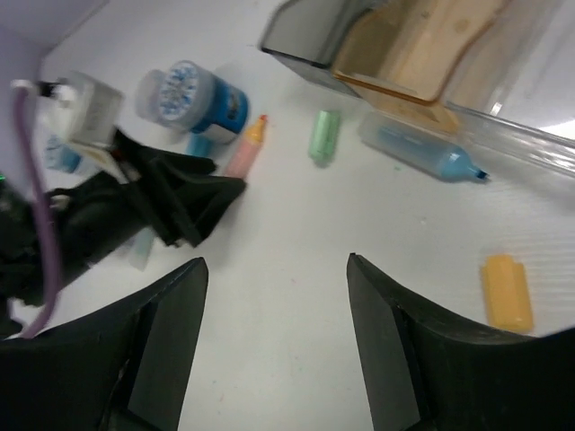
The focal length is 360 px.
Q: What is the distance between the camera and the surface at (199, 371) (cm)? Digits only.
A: 37.5
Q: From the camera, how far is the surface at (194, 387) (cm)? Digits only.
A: 37.6
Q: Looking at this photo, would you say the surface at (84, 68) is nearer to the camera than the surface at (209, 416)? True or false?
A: false
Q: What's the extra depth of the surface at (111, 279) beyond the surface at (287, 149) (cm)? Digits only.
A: 16.1
